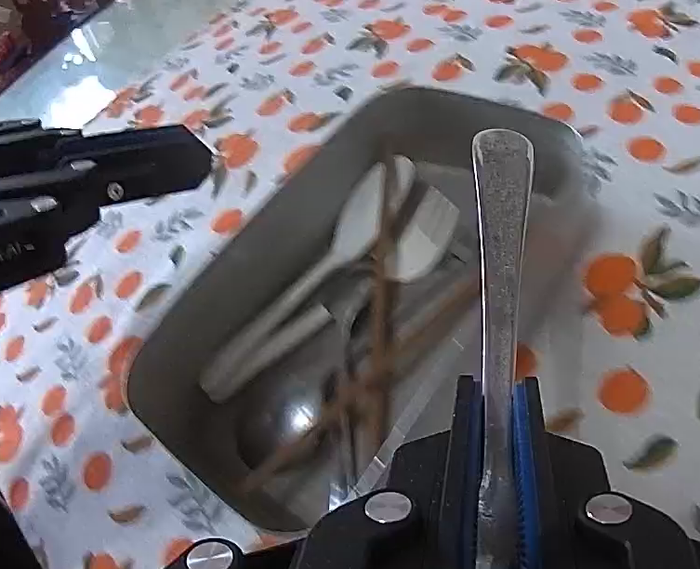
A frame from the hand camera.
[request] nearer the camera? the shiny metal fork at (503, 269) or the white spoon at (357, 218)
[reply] It's the shiny metal fork.
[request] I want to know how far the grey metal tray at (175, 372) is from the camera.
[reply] Maybe 24.8 cm.
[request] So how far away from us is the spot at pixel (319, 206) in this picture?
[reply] That's 29.1 cm.
